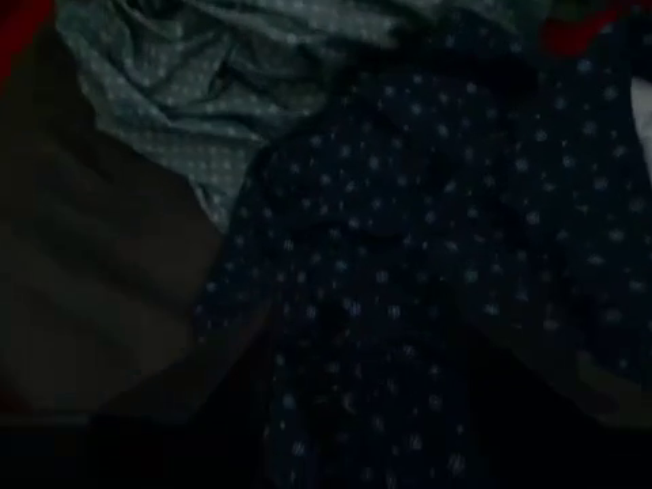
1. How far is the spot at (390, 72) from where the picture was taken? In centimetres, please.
19.6 centimetres
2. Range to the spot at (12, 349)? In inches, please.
8.3 inches
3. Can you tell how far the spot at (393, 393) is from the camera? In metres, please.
0.162 metres
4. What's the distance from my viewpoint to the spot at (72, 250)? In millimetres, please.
229 millimetres
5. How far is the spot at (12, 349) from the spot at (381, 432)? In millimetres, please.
182 millimetres
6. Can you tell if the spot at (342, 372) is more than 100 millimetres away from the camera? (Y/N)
Y
